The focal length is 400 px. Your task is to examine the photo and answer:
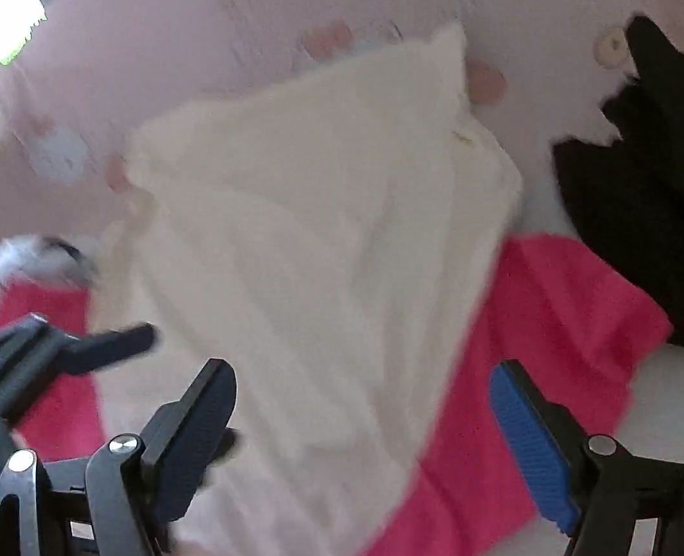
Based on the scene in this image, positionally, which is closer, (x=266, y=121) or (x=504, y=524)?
(x=504, y=524)

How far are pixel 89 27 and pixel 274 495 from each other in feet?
2.210

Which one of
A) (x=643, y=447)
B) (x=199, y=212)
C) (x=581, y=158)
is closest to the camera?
(x=643, y=447)

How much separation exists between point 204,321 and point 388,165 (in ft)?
0.865

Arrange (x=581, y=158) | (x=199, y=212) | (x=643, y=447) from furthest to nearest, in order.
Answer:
(x=199, y=212) → (x=581, y=158) → (x=643, y=447)

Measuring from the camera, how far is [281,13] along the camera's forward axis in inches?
17.62

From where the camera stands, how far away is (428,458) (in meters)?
0.257

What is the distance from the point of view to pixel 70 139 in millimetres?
561

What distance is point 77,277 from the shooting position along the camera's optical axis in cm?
44.7

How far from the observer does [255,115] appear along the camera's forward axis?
0.506 meters

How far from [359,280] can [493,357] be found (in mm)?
139

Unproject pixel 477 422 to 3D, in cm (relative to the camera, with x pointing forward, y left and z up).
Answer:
(26.3, -9.7, -10.7)

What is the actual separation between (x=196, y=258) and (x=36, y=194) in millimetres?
501

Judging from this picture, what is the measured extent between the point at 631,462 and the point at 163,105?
668 millimetres

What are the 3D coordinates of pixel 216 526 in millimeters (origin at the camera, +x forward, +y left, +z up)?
(266, 105, -205)

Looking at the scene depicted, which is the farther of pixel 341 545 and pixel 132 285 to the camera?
pixel 132 285

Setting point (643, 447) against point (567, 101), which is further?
point (567, 101)

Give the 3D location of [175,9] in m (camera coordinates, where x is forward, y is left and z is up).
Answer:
(0.441, 0.252, 0.385)

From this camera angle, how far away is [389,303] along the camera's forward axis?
1.095 ft

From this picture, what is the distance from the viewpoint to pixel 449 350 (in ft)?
0.959

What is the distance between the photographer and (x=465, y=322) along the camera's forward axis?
29.8cm

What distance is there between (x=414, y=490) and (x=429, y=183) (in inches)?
11.82

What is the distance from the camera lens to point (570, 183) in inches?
13.59
